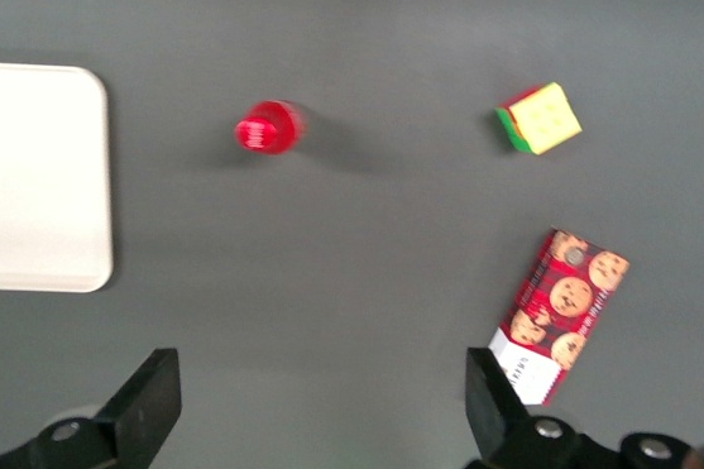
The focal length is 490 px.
### will need to grip the colourful cube seen at <537, 119>, how wide is it
(A) 104 millimetres (B) 68 millimetres
(B) 68 millimetres

### From this vantage point, how far off is the colourful cube seen at <537, 119>?
(A) 778 millimetres (B) 514 millimetres (C) 340 millimetres
(B) 514 millimetres

